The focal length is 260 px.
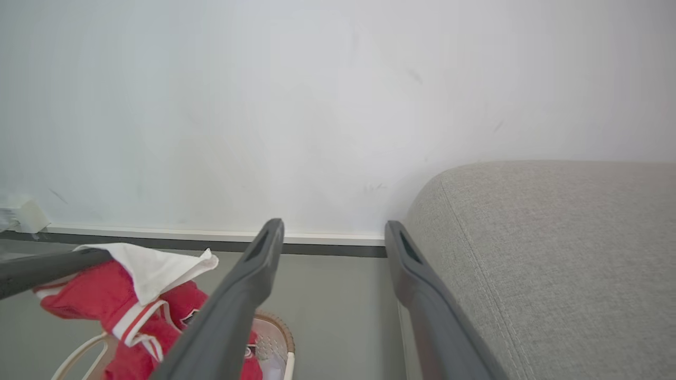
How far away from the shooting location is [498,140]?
19.09 inches

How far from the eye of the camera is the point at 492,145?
0.493 metres

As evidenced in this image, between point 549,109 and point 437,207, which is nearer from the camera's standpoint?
point 437,207

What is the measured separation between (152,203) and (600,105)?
3.223 feet

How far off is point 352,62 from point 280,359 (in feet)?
1.578

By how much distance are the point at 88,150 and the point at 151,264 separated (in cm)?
56.9

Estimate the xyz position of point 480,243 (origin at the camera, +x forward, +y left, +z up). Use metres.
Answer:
(0.252, -0.142, -0.032)

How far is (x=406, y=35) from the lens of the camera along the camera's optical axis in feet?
1.307

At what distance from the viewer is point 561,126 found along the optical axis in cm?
45.9

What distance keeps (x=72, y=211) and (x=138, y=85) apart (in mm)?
477

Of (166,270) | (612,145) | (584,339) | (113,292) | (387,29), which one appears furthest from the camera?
(612,145)

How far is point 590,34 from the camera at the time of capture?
370 mm

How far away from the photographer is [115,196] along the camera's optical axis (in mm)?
634

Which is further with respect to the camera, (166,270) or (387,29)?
(387,29)

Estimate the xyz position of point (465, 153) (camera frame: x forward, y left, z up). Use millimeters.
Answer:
(508, -255, 114)

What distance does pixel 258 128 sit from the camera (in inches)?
19.93

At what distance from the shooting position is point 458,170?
373 millimetres

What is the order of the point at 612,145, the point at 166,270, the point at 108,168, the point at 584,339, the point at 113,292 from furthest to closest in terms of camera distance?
the point at 108,168, the point at 612,145, the point at 166,270, the point at 113,292, the point at 584,339

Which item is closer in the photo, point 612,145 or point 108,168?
point 612,145

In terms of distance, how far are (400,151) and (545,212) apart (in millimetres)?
303

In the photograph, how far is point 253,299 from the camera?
0.268ft

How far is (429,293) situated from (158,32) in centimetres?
58.1

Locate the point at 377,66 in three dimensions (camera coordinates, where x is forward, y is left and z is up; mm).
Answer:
(429, -68, 245)
